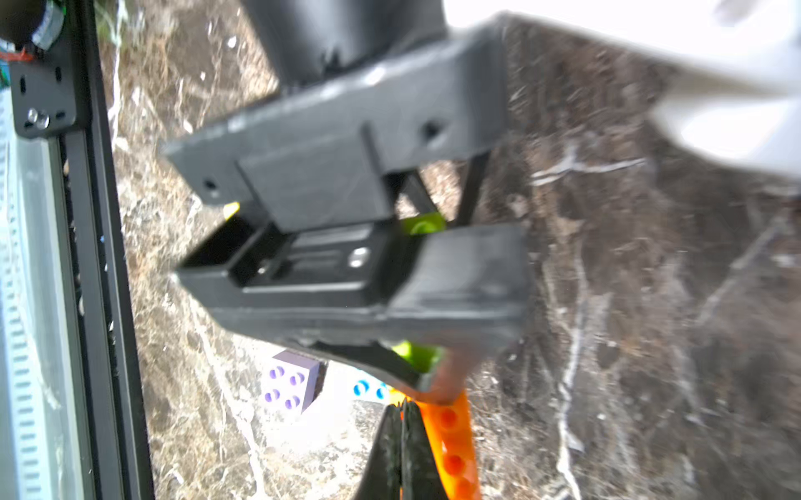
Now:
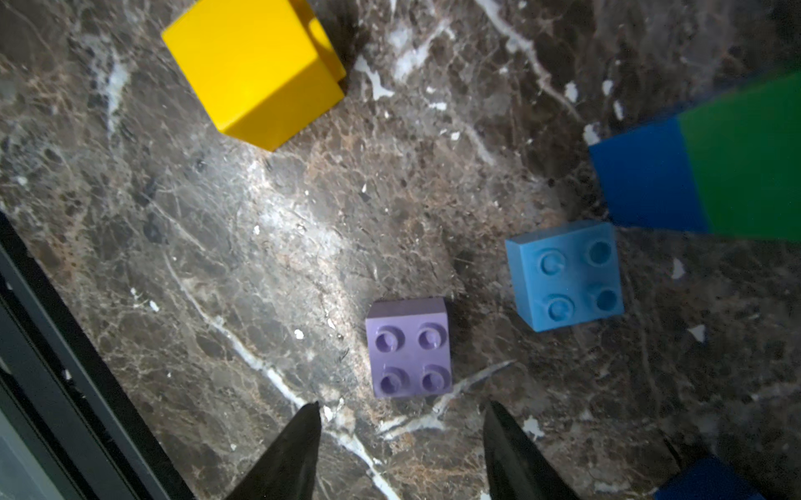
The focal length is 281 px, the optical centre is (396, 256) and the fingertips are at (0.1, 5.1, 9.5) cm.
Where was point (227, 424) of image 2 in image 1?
[183, 390]
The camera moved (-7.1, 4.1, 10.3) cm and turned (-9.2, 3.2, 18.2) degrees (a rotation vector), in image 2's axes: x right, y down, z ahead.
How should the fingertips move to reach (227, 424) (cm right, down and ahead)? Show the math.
Same point in image 1: (183, 390)
Lens distortion: small
Corrected for the turn = (183, 390) rotated by (9.2, -3.2, -18.2) degrees = (220, 401)
Disparity in y = 401 − 424 = -23 px
Pixels from centre = 401 − 256 = 145 px
Depth = (focal length × move down − pixels from centre × move ahead) / disparity = (281 × 4.1 − 145 × 10.3) / (-23) = (1152.1 − 1493.5) / (-23) = -341.4 / (-23) = 14.8 cm
Right of the camera ≈ -8.9 cm
Down from the camera ≈ 8.3 cm
Offset = (right, down, depth) − fingertips = (-8.9, 8.3, 14.8) − (0.1, 5.1, 9.5) = (-9.0, 3.2, 5.3) cm
Is that point where the fingertips would close? no
